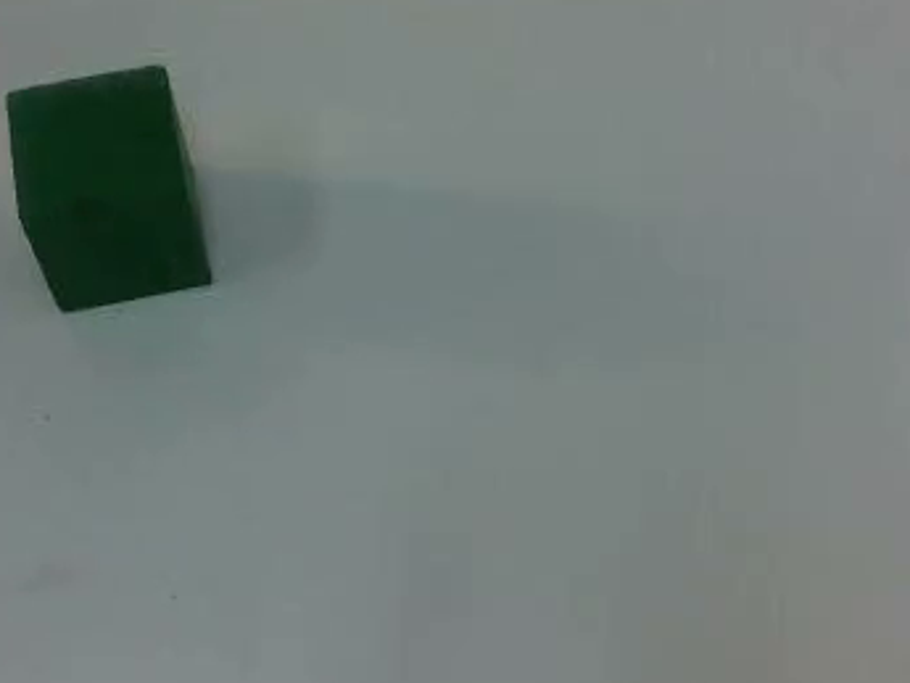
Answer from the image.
depth at the green cube: 46 centimetres
the green cube grip opening: 5 centimetres
